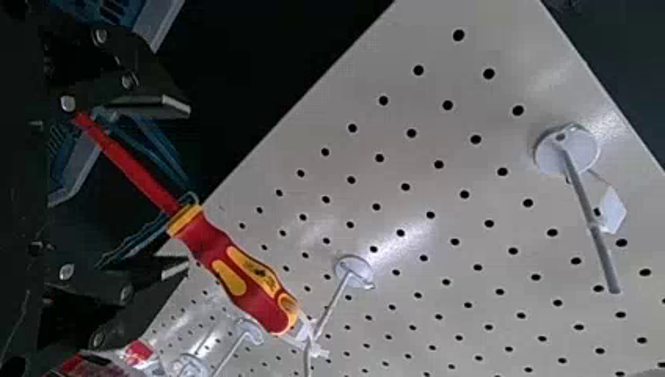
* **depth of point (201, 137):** 31 centimeters.
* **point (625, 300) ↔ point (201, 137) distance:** 36 centimeters.
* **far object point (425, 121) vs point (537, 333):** Point (537, 333).
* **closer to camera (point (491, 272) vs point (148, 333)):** Point (491, 272).
